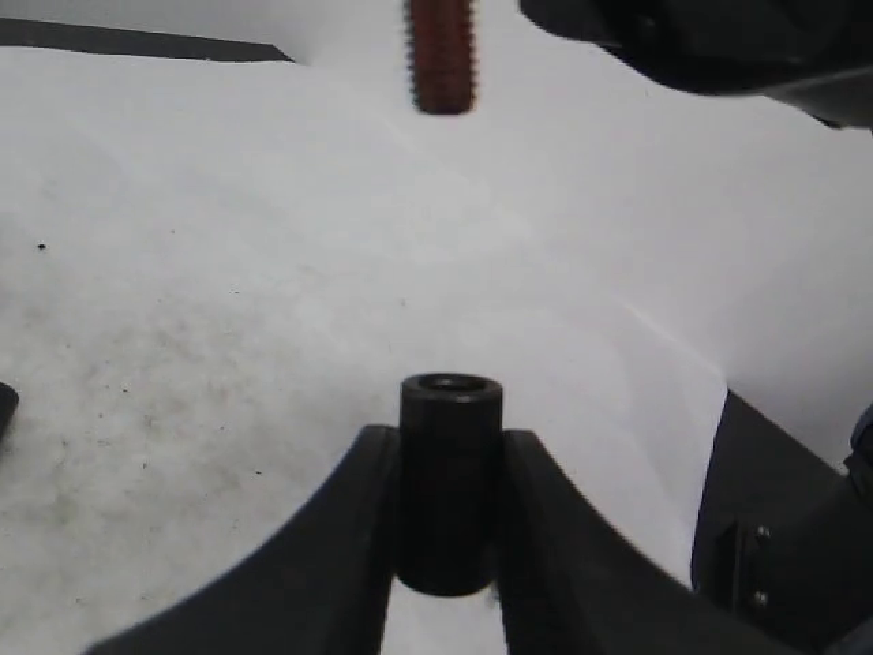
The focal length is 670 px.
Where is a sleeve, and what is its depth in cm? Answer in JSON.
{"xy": [450, 497], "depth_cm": 10.7}
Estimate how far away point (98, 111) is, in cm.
49.6
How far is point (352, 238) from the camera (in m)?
0.537
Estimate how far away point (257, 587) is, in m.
0.069
